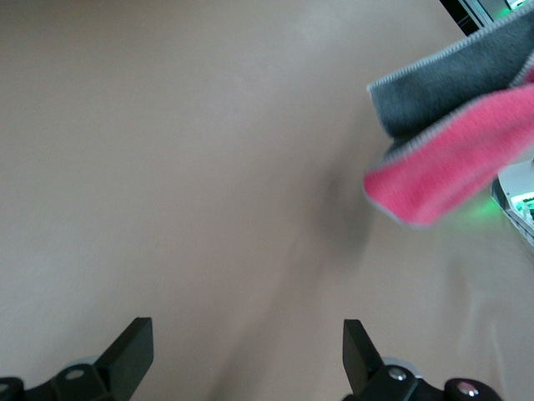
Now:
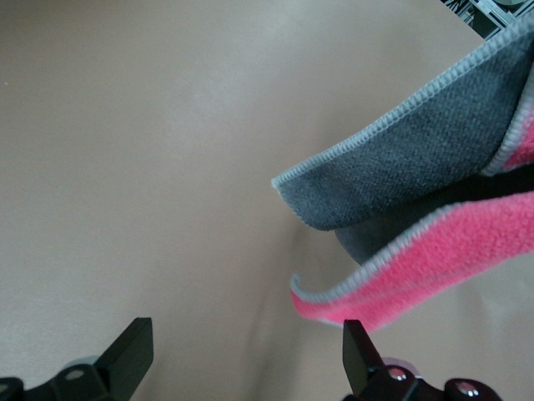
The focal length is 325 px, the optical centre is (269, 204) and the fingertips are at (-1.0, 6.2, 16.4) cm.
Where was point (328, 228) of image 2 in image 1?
[393, 133]
